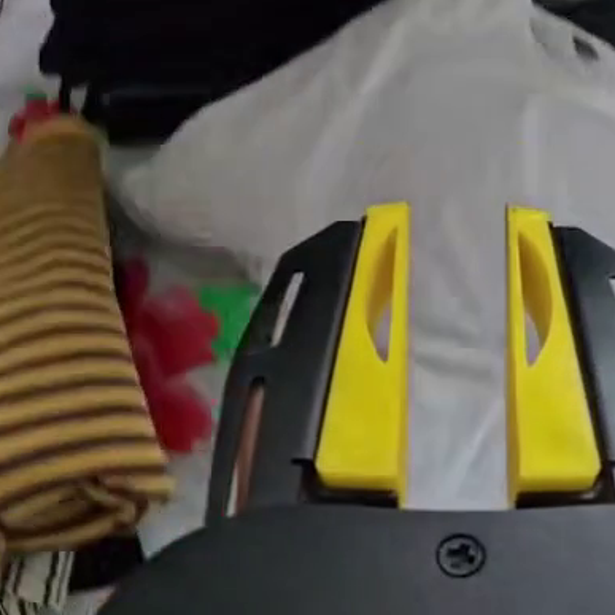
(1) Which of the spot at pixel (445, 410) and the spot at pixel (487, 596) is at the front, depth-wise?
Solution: spot at pixel (487, 596)
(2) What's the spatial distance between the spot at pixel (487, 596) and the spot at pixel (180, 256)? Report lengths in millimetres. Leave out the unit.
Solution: 430
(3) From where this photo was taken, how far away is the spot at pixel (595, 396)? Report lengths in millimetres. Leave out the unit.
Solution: 65
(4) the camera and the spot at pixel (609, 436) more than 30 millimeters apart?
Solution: yes
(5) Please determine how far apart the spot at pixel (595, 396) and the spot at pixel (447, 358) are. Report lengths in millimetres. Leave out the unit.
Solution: 347
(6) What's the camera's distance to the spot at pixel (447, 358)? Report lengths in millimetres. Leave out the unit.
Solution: 402
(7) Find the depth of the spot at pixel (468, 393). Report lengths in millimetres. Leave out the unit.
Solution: 399
